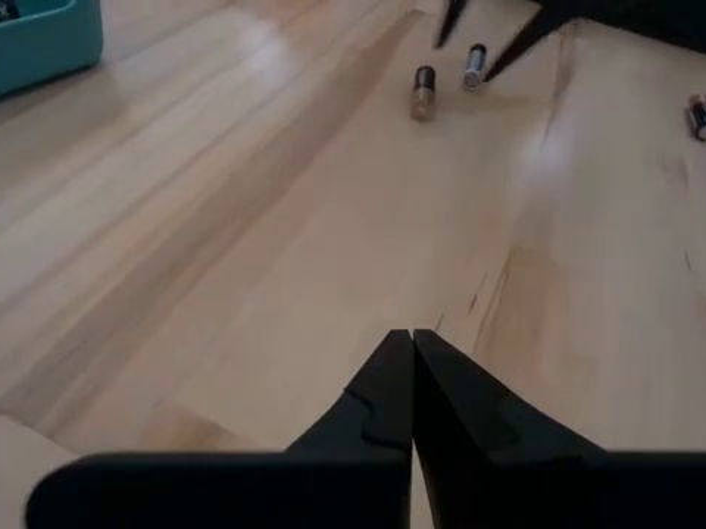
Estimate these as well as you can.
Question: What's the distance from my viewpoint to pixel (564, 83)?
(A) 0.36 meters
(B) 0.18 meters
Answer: A

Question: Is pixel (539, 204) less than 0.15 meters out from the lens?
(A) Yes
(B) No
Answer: B

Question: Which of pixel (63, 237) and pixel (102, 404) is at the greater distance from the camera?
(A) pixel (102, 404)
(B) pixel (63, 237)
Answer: B

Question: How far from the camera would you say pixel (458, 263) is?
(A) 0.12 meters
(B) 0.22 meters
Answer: B

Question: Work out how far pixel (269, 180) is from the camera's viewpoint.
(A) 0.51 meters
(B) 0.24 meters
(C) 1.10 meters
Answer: B

